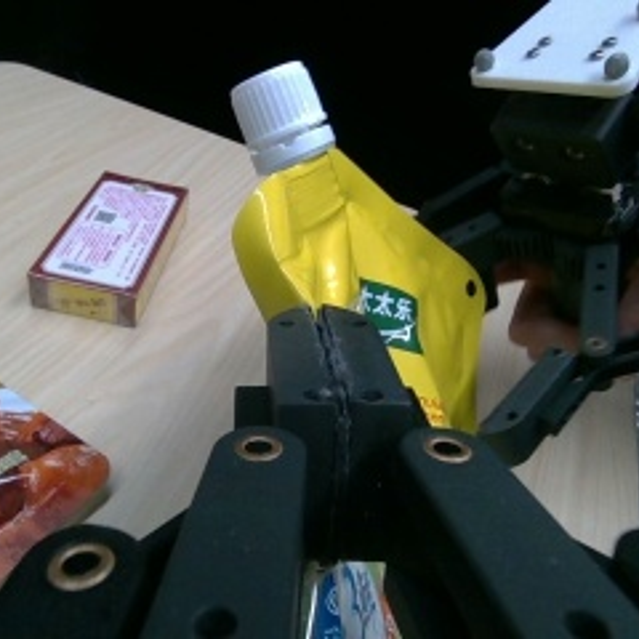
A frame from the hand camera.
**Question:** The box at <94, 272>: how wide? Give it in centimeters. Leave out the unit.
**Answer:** 6.3

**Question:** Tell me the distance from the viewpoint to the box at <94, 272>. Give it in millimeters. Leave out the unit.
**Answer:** 310

